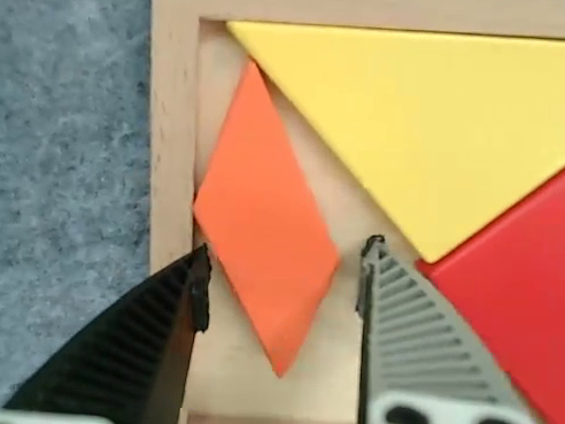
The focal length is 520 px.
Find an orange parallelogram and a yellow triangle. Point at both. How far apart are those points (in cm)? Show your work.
Orange parallelogram: pixel (263, 212), depth ~ 11.7 cm
Yellow triangle: pixel (441, 130), depth ~ 10.7 cm
Gap across the image ~ 4.0 cm
Depth gap = 11.7 - 10.7 = 1.0 cm
Distance = sqrt(gap across the image**2 + depth gap**2) = sqrt(4.0**2 + 1.0**2) = 4.1 cm
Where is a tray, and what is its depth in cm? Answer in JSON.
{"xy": [171, 118], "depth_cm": 11.1}
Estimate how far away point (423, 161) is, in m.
0.11
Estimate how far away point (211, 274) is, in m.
0.13
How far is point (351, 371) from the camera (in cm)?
13.4
